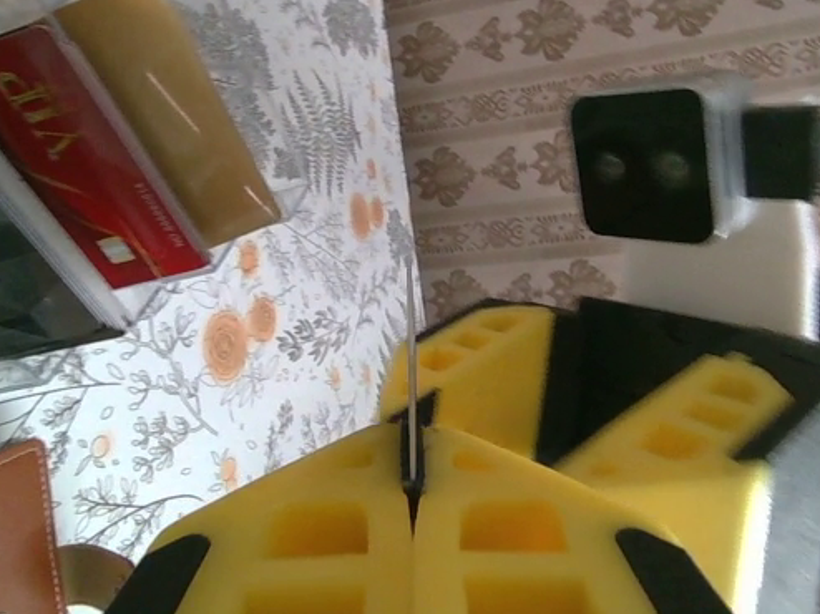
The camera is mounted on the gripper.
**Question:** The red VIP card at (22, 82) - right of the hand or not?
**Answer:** No

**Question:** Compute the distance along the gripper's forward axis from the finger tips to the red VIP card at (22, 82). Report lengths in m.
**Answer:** Approximately 0.108m

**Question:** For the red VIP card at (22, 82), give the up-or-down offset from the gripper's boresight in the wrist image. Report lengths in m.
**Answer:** Up by 0.029m

